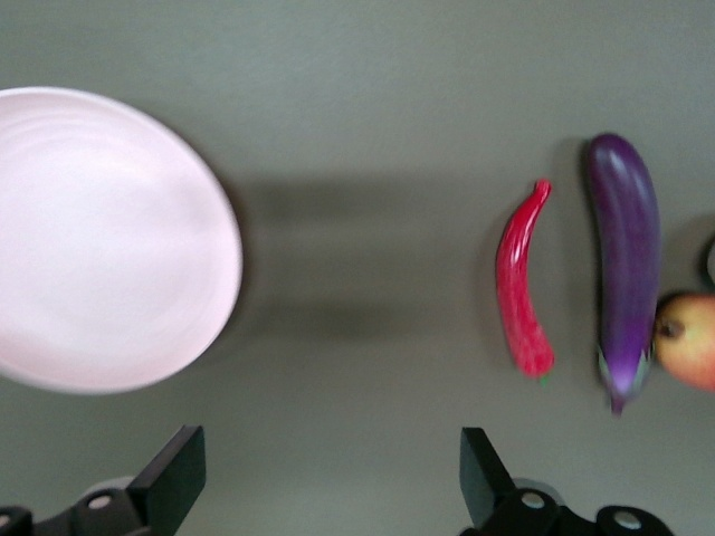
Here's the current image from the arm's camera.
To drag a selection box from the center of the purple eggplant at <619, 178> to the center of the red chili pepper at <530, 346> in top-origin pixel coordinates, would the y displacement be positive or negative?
positive

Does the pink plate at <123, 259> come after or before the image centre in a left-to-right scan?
before

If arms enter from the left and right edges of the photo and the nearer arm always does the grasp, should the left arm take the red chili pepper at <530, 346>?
no

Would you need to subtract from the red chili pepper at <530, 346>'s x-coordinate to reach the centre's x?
yes

